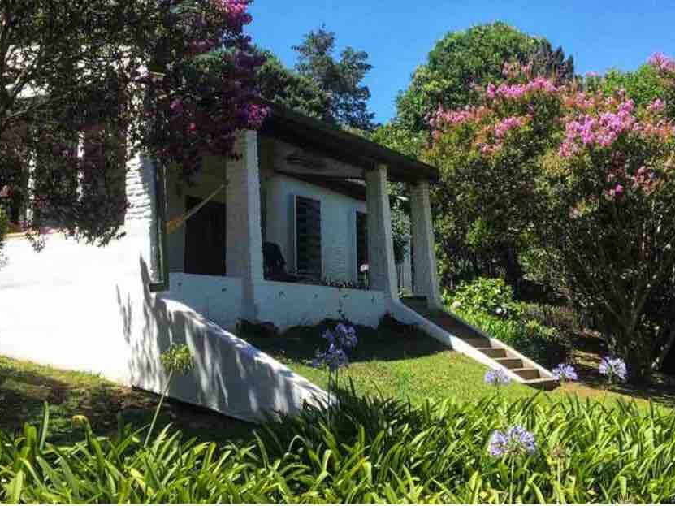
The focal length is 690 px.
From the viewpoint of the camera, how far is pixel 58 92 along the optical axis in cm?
691

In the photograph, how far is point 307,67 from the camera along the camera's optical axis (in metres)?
40.3

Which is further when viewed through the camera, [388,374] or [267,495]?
[388,374]

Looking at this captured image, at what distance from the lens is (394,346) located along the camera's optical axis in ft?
38.3

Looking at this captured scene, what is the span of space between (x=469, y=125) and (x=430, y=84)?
650 inches

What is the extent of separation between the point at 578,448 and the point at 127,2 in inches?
208

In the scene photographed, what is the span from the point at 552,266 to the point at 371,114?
26.8 meters

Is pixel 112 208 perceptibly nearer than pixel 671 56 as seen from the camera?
Yes

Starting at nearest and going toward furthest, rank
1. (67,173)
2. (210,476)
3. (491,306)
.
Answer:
1. (210,476)
2. (67,173)
3. (491,306)

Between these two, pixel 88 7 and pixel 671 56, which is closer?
pixel 88 7

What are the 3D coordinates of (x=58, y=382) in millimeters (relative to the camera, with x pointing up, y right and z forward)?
(-1585, -3398, 8456)

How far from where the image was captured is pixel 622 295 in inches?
521

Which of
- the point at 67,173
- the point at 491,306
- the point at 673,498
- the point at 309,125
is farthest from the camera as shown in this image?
the point at 491,306

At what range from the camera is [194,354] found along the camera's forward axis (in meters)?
8.24

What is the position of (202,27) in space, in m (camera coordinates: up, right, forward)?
(2.22, -1.33, 6.82)

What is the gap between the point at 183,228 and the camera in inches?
503

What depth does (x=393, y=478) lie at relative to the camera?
4.29 m

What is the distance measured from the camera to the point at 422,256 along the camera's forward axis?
14.9 metres

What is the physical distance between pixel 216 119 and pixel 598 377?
32.8 feet

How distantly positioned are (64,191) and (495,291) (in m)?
11.6

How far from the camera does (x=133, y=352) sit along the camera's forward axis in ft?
28.9

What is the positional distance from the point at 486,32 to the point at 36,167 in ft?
96.5

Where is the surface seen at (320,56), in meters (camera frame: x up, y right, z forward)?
(11.40, -0.99, 40.13)
